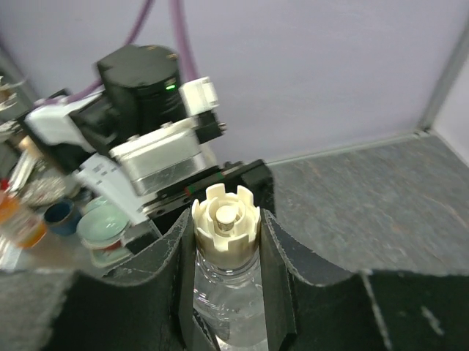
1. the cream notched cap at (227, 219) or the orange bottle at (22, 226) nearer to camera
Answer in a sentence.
Between the orange bottle at (22, 226) and the cream notched cap at (227, 219), the nearer to the camera turns out to be the cream notched cap.
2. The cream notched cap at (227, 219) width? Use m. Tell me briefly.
The cream notched cap at (227, 219) measures 0.029 metres across.
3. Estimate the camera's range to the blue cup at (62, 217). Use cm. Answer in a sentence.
Seen from the camera, the blue cup at (62, 217) lies at a depth of 75.5 centimetres.
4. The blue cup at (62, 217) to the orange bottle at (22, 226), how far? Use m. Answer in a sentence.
distance from the blue cup at (62, 217) to the orange bottle at (22, 226) is roughly 0.091 metres
